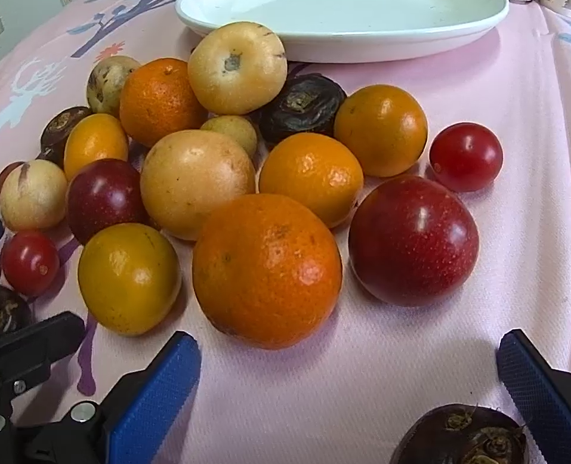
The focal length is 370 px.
Can you tell how far pixel (462, 219) is from the camera? Tell me briefly. Answer: Close to 97mm.
How far is pixel (323, 314) away from pixel (437, 397)? Tell me briefly. Answer: Roughly 45mm in a straight line.
Tell me the distance from the viewpoint to pixel (323, 314). Tell me briefly. Answer: 97mm.
Relative to the camera, is pixel (259, 153) nearer than pixel (437, 397)? Write 1 for yes and 0 for no. Answer: 0
Pixel (522, 358) is how far from the camera? Tell me briefly. Answer: About 82mm from the camera.
Tell me which of pixel (199, 76) and pixel (109, 83) is more distant from the lens. Answer in a sentence. Answer: Pixel (109, 83) sits farther back.
